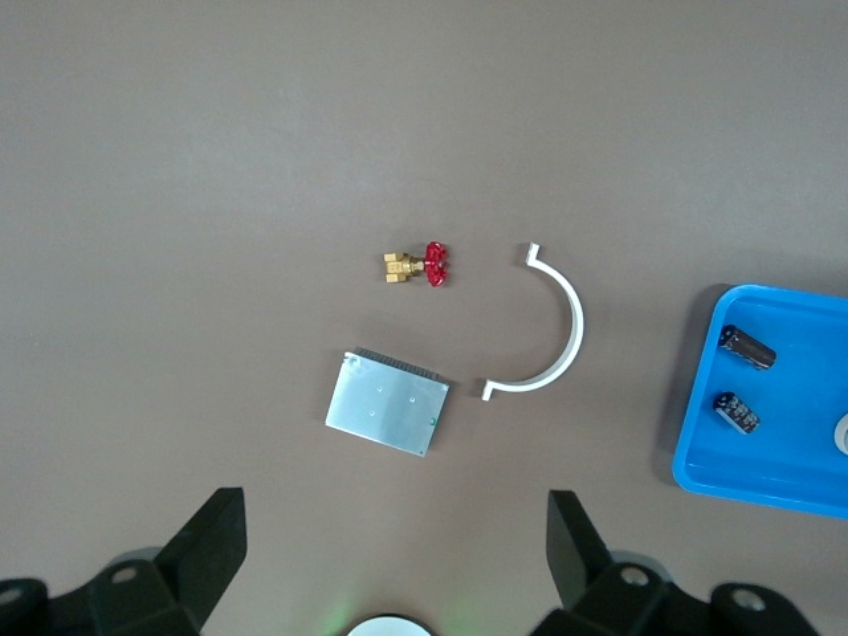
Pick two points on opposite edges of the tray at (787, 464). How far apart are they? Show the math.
True size ≈ 26.5 cm
Edge pixels: (758, 502), (793, 290)
Size in the image = √((793 - 758)² + (502 - 290)²) = 215 px
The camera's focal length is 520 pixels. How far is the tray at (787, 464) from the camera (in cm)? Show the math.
Depth = focal length · true size / size in the image = 520 · 26.5 / 215 = 64.1 cm
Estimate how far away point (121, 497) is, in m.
0.710
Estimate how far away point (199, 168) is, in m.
0.623
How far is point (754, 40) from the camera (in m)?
0.566
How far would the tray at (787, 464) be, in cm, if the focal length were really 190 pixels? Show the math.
Depth = focal length · true size / size in the image = 190 · 26.5 / 215 = 23.4 cm
